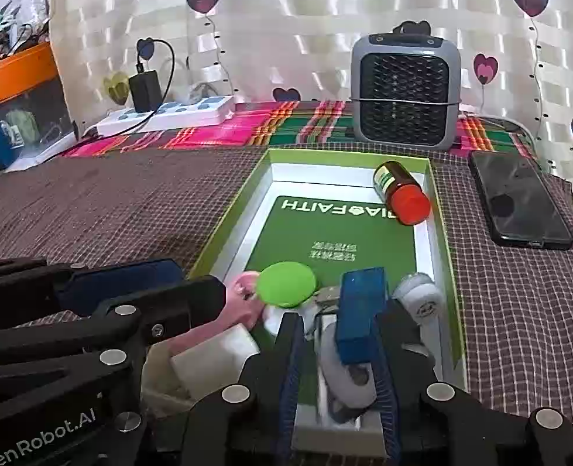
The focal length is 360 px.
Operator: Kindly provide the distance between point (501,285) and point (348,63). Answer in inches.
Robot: 17 inches
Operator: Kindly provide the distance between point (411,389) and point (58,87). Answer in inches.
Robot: 31 inches
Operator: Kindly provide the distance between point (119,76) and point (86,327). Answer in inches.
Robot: 27 inches
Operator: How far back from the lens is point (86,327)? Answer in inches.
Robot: 4 inches
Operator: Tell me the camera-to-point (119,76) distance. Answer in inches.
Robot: 24 inches
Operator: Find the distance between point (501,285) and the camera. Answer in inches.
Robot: 8 inches
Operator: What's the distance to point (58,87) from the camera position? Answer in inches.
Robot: 23 inches
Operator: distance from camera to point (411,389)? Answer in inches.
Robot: 3 inches
